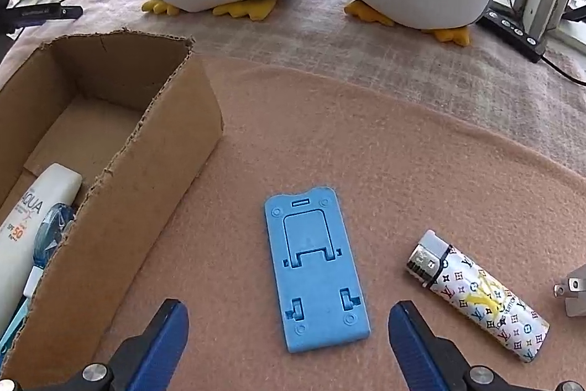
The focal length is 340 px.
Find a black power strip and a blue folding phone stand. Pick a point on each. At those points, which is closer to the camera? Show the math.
Black power strip: at (511, 31), depth ≈ 21.4 cm
Blue folding phone stand: at (317, 281), depth ≈ 15.0 cm
Depths: 15.0 < 21.4
Closer: blue folding phone stand
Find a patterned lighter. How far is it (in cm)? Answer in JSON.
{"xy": [437, 263], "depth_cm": 14.2}
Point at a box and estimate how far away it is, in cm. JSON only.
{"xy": [124, 108], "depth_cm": 21.9}
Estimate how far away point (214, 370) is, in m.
0.14
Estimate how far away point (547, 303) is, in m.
0.13
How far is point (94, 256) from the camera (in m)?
0.12
